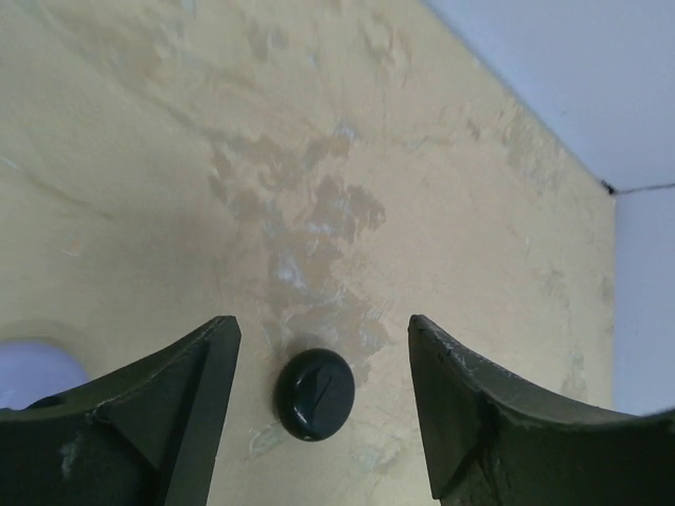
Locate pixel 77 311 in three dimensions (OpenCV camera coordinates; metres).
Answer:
(-0.107, 0.022, 0.164)

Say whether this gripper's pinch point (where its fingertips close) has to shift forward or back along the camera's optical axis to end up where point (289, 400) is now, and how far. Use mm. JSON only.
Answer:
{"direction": "forward", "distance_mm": 61}

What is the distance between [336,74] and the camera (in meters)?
0.265

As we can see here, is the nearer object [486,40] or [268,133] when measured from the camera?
[268,133]

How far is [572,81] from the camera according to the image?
43.0cm

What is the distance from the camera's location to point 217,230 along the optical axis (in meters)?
0.206

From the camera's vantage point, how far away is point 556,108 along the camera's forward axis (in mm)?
474

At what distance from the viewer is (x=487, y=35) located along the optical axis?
1.249 feet

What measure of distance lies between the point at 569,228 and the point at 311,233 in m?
0.402

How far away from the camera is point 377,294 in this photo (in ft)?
0.911

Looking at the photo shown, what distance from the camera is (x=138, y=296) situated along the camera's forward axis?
0.589 ft

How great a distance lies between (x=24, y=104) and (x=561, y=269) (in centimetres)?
51.2

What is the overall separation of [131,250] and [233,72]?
10.8cm

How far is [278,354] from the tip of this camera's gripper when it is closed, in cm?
8.6

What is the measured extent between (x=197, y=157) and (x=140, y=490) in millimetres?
159

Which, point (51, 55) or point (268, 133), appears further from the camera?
point (268, 133)

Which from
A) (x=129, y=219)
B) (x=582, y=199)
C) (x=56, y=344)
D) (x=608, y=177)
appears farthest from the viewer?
(x=608, y=177)

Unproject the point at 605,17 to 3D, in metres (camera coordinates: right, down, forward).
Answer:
(0.227, -0.206, 0.350)

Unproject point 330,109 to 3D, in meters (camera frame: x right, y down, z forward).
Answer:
(-0.008, -0.094, 0.260)

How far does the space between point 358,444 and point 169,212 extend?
7.10 inches

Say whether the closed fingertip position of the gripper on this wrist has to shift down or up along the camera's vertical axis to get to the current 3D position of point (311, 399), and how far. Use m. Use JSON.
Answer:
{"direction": "down", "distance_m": 0.050}

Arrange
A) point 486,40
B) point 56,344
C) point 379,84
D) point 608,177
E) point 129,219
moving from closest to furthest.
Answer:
1. point 56,344
2. point 129,219
3. point 379,84
4. point 486,40
5. point 608,177

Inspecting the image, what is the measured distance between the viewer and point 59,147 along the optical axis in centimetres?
16.3

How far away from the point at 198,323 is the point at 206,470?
0.305 feet

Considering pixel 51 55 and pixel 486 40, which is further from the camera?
pixel 486 40

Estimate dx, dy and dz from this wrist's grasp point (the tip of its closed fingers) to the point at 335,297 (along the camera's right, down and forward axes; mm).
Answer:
(4, 1, 106)

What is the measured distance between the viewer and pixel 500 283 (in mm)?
388
